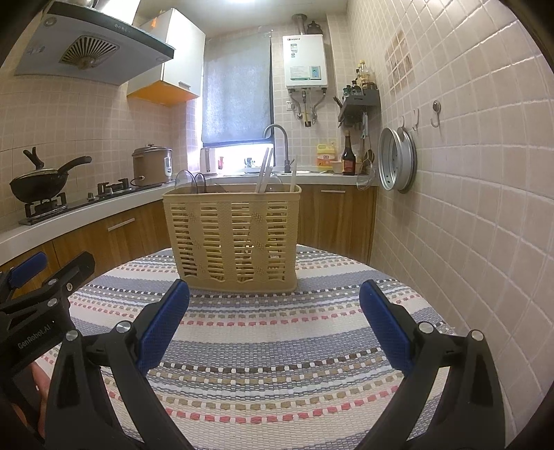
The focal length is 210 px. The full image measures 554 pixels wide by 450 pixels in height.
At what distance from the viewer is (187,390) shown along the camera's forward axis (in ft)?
0.453

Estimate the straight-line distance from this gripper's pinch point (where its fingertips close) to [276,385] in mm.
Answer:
111

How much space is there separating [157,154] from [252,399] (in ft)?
4.291

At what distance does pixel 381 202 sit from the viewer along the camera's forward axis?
1.053 meters

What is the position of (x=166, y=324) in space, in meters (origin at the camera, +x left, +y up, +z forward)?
(0.049, -0.044, 0.078)

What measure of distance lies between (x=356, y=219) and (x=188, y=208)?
111.7 cm

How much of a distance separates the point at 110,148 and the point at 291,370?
1512 mm

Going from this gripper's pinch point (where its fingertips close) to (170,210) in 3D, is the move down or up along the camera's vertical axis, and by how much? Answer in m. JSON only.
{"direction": "up", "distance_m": 0.057}

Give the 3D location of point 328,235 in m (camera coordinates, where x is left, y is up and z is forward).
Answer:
(-0.313, -0.060, 1.271)

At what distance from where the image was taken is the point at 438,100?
15.03 inches

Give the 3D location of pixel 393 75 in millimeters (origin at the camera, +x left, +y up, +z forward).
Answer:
(-500, 644, 641)

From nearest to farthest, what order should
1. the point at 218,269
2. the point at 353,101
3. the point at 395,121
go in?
the point at 218,269
the point at 395,121
the point at 353,101

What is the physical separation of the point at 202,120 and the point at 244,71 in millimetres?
606

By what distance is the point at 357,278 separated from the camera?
32.5 centimetres

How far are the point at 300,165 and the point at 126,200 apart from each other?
4.528ft

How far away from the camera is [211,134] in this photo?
176.0 cm

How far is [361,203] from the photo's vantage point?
116.9cm

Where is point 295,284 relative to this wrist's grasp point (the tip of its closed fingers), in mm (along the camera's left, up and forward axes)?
(-27, -48, 171)

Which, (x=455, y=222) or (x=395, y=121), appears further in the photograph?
(x=395, y=121)

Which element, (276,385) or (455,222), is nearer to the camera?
(276,385)

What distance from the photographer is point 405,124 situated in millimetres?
647

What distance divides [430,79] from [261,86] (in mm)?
1532

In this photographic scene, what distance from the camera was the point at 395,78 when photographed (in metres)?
0.631

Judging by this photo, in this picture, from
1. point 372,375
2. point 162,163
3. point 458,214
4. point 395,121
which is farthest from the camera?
point 162,163

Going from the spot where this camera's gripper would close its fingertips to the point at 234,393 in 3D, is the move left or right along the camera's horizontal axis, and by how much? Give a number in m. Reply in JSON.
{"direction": "left", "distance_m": 0.038}

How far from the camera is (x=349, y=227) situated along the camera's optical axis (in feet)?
4.028

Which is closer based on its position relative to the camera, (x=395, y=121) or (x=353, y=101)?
(x=395, y=121)
